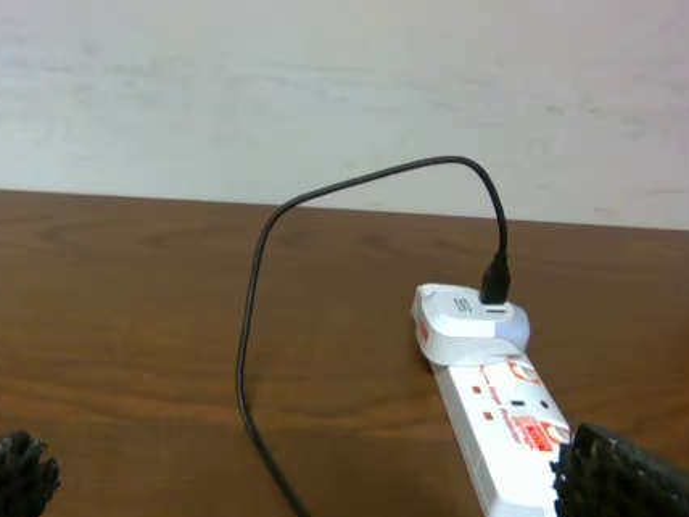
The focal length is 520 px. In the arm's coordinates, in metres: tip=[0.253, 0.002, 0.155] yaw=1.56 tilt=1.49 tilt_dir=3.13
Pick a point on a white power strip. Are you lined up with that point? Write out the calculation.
White power strip: at (511, 427)
Going straight down, the gripper lands: below the image
Offset right in the image ≈ 0.128 m
Offset up in the image ≈ 0.155 m
Image right, in the arm's axes = (cos(yaw), sin(yaw)) = (cos(1.56), sin(1.56)) = (0.011, 1.000)
Image up, in the arm's axes = (-sin(yaw), cos(yaw)) = (-1.000, 0.011)
Move = offset right · image right + offset up · image up = 0.128 · (0.011, 1.000) + 0.155 · (-1.000, 0.011) = (-0.154, 0.130) m
Target = tip + move = (0.253, 0.002) + (-0.154, 0.130) = (0.099, 0.132) m
Distance to move = √((-0.154)² + 0.130²) = 0.202 m
Lined up (within 0.02 m)? 0.202 ≥ 0.02, so no
